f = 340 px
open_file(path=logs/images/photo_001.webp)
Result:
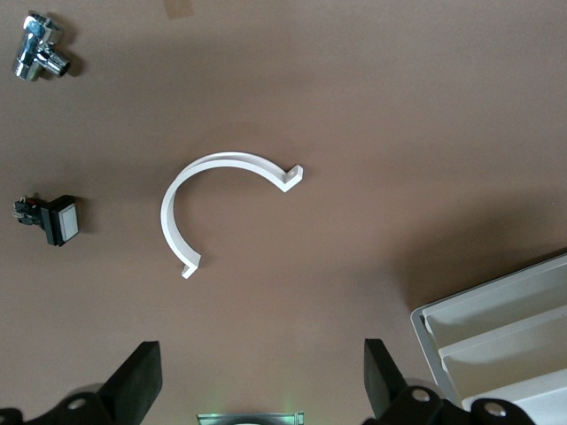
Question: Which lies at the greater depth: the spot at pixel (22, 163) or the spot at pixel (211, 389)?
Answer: the spot at pixel (211, 389)

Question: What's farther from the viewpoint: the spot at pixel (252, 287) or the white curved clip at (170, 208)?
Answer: the spot at pixel (252, 287)

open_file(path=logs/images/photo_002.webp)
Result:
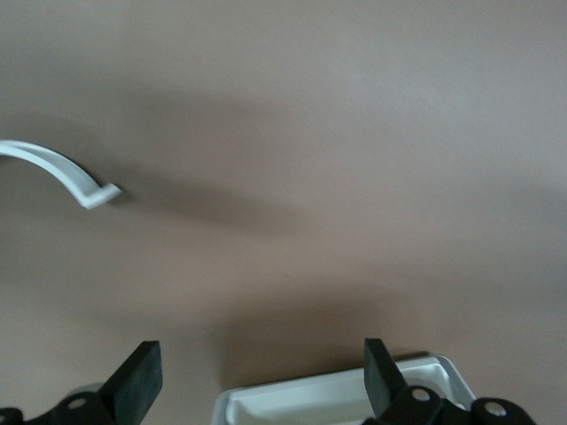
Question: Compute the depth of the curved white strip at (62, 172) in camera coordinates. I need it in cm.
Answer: about 30.2 centimetres

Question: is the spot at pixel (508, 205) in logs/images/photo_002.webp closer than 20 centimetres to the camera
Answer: no

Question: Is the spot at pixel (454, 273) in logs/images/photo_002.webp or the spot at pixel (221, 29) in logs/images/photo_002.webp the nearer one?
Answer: the spot at pixel (221, 29) in logs/images/photo_002.webp

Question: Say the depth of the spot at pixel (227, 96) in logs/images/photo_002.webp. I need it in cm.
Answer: about 30.3 centimetres

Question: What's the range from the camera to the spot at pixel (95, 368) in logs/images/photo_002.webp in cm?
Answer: about 40.5 centimetres

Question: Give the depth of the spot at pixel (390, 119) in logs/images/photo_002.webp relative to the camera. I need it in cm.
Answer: about 31.6 centimetres

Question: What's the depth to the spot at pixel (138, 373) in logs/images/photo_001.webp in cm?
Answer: about 12.7 centimetres

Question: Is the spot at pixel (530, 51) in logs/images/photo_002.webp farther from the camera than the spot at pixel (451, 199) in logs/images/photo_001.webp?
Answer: no

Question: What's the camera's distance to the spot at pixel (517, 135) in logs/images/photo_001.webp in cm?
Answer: about 35.6 centimetres

